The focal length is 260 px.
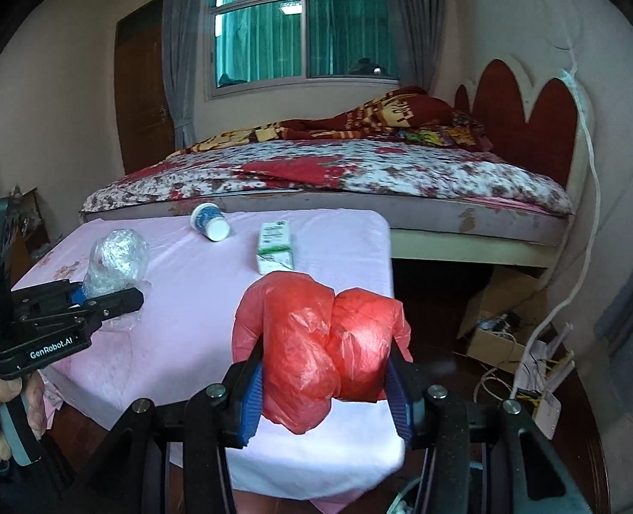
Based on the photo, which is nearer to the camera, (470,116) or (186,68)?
(470,116)

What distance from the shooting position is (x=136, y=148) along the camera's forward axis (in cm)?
206.7

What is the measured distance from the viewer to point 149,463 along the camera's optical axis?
0.136 feet

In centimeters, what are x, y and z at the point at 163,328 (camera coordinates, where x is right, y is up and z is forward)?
(-22.3, -10.0, 32.4)

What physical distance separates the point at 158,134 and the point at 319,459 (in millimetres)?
2705

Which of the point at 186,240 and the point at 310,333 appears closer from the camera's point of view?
the point at 310,333

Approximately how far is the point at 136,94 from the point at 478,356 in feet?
10.490

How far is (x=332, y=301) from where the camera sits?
0.351 feet

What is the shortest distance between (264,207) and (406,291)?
2.187 ft

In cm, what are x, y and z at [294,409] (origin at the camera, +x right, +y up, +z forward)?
(-0.9, -5.6, 8.5)

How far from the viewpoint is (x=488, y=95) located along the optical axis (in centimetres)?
104.4

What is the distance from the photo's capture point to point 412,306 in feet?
3.117

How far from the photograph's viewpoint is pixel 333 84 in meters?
1.725

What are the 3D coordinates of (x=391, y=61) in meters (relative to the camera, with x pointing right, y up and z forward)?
(0.599, 1.631, 1.664)

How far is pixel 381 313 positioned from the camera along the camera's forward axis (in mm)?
106

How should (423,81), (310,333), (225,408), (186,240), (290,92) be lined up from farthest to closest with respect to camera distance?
1. (290,92)
2. (423,81)
3. (186,240)
4. (310,333)
5. (225,408)

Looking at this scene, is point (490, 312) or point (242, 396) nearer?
point (242, 396)

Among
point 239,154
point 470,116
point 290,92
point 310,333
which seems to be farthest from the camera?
point 290,92

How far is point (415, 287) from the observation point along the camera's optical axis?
1.046 meters

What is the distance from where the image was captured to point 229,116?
1917 mm

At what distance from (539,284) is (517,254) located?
19.9cm

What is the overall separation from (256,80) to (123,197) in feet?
5.399

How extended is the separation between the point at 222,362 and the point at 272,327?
22.0 centimetres
